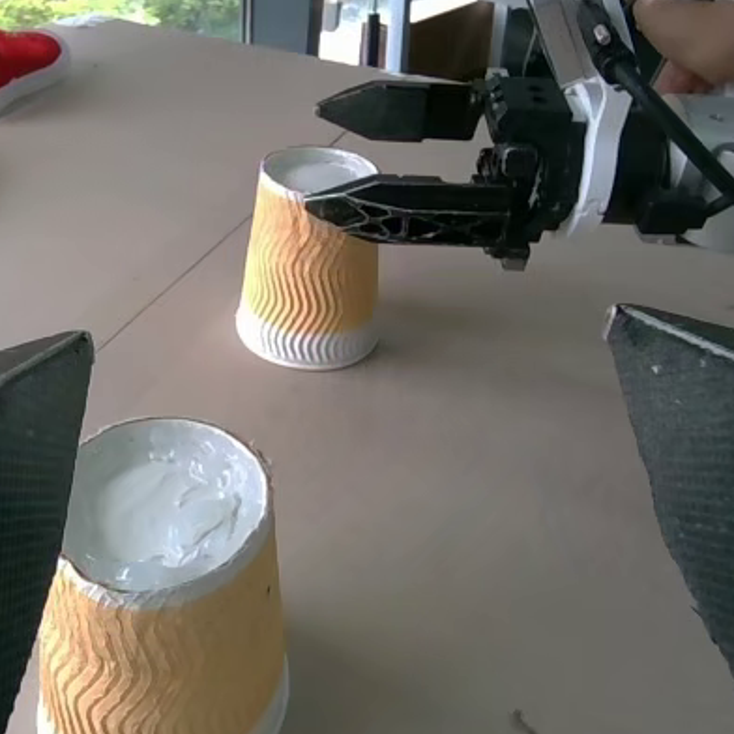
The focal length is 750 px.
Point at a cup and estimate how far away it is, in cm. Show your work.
Position in the image: (309, 293)
Opposite edges: (307, 148), (307, 367)
Apparent span = 367 − 148 = 219 px
Physical span ≈ 10.0 cm
Distance from the camera = focal length × physical span / apparent span = 750 × 10.0 / 219 = 34.2 cm
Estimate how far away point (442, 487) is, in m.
0.287
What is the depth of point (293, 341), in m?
0.342
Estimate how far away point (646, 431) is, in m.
0.090
